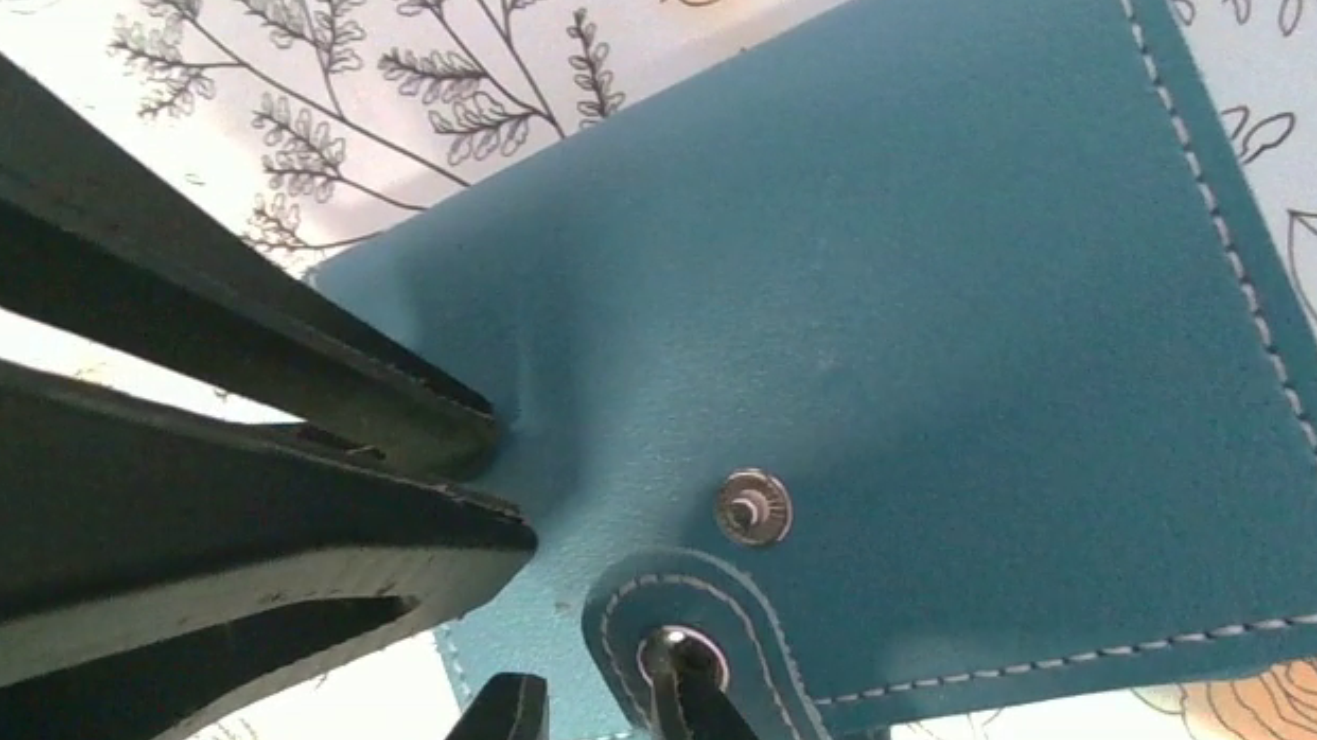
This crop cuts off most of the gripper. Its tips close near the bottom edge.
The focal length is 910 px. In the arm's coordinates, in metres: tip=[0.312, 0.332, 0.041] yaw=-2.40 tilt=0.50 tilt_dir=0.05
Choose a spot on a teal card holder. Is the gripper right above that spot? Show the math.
Teal card holder: pixel (885, 274)
Spot straight below the gripper: (638, 693)
Offset right in the image ≈ 0.025 m
Offset up in the image ≈ 0.046 m
Image right, in the arm's axes = (cos(yaw), sin(yaw)) = (cos(-2.40), sin(-2.40)) = (-0.737, -0.675)
Image up, in the arm's axes = (-sin(yaw), cos(yaw)) = (0.675, -0.737)
Move = offset right × image right + offset up × image up = 0.025 × (-0.737, -0.675) + 0.046 × (0.675, -0.737) = (0.013, -0.051) m
Goal = tip + move = (0.312, 0.332) + (0.013, -0.051) = (0.325, 0.281) m
Distance to move = √(0.013² + (-0.051)²) = 0.053 m
Lined up (within 0.02 m)? 0.053 ≥ 0.02, so no
